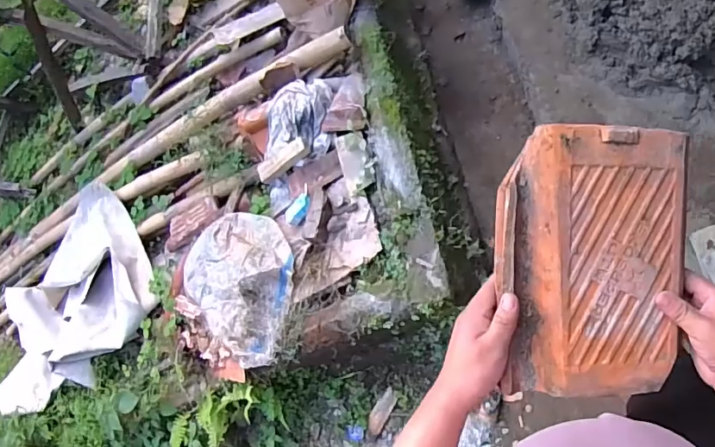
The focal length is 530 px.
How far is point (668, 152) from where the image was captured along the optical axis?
1.572 feet

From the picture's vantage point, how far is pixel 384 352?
5.208 ft

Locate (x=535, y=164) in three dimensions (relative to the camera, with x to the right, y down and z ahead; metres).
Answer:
(0.179, -0.062, 0.523)

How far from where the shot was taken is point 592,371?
0.505m

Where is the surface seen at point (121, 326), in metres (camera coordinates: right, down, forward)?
(-0.867, 0.313, 1.740)

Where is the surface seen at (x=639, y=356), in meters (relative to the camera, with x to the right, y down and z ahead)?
(0.294, 0.140, 0.492)

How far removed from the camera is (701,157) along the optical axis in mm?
1327

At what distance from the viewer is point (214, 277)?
1624 millimetres

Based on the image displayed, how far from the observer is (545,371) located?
0.528m

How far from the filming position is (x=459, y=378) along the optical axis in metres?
0.508

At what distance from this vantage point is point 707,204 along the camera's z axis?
51.08 inches

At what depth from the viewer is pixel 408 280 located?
1384 millimetres
